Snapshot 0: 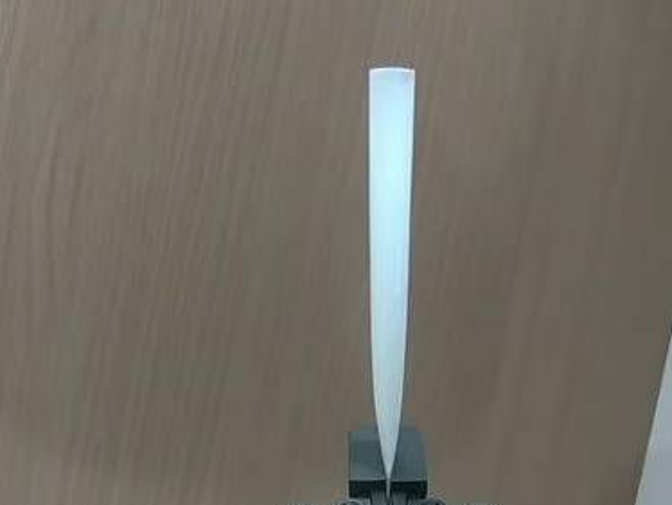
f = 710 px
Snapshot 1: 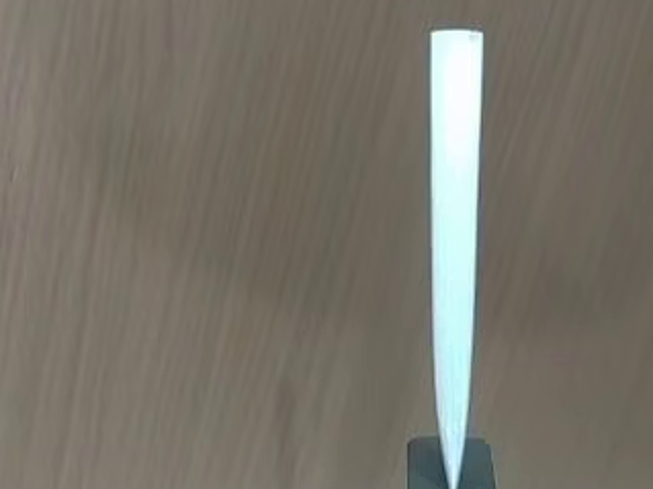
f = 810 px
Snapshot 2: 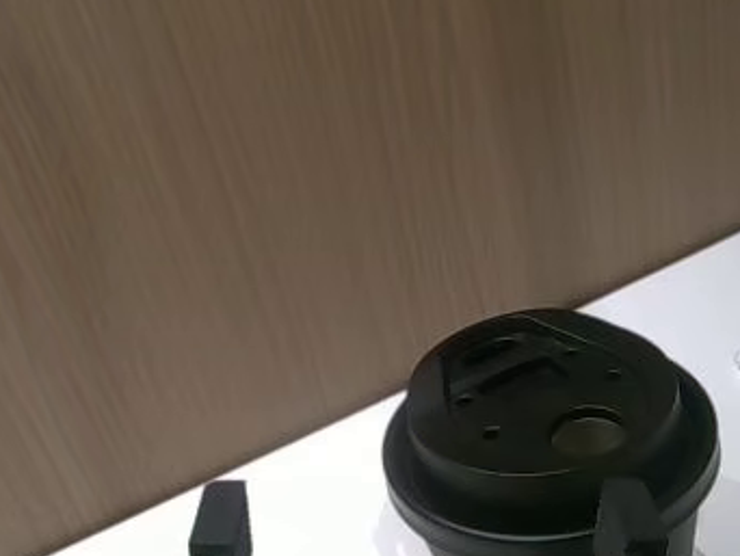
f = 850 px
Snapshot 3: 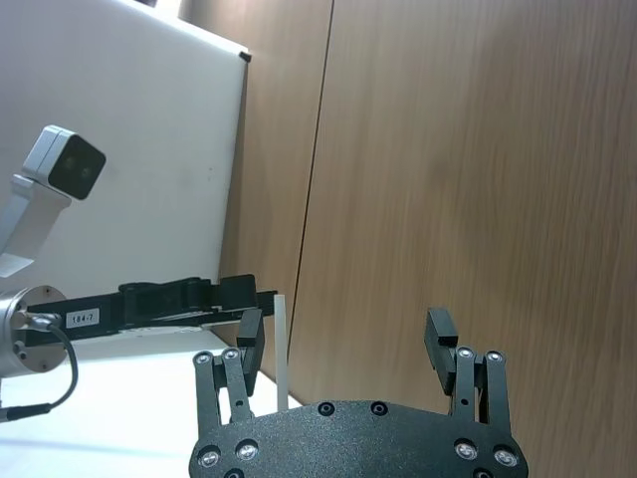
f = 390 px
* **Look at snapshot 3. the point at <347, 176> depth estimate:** 0.58 m.
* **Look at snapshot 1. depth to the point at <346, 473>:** 0.41 m.
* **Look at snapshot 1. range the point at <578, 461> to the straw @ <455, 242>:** 0.42 m.
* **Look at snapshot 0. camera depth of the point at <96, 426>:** 0.34 m.
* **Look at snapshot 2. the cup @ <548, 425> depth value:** 0.20 m.
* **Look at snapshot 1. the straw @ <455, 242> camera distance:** 0.16 m.
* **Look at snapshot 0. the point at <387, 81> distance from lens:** 0.16 m.
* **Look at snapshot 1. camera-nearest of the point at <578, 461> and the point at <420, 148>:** The point at <420, 148>.
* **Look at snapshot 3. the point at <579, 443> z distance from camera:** 0.30 m.
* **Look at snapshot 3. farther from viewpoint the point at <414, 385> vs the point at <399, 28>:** The point at <399, 28>.
